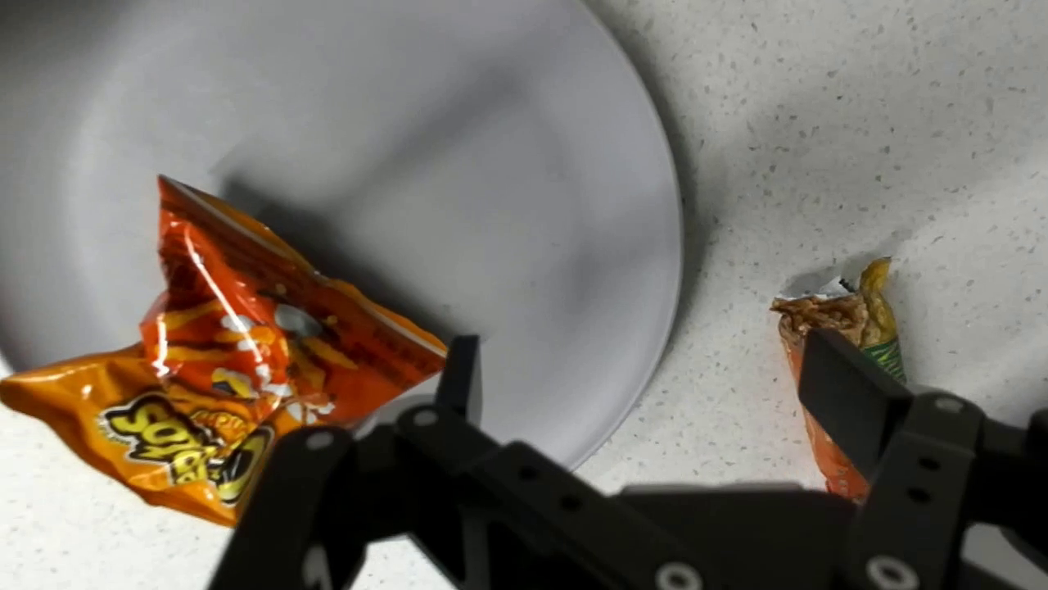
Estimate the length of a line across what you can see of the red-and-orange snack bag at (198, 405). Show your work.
True size ≈ 10.3 cm
Endpoints: (136, 493), (304, 259)
Apparent size = √((304 − 136)² + (493 − 259)²) = 288 px
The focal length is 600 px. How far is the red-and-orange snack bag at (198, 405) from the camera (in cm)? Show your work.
Distance from the camera = focal length × true size ÷ apparent size = 600 × 10.3 ÷ 288 = 21.5 cm
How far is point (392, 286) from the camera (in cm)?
24.2
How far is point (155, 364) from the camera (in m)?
0.200
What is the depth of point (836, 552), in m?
0.083
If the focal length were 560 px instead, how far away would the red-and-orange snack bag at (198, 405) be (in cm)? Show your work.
Distance from the camera = focal length × true size ÷ apparent size = 560 × 10.3 ÷ 288 = 20.0 cm
